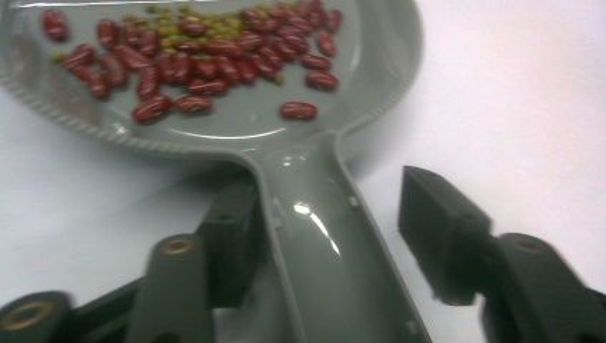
Query: From this vantage point, how far off is the point at (453,40), in centimeters? A rough figure will do.
Result: 19 cm
Query: How far apart are the point at (70,65) and the point at (453,40) in real space, point to point, in centimeters? A rough figure will do.
Result: 20 cm
Query: Taking depth into account, what's the distance between the point at (213,126) and the point at (53,237), in centimeters? A rough figure will do.
Result: 7 cm
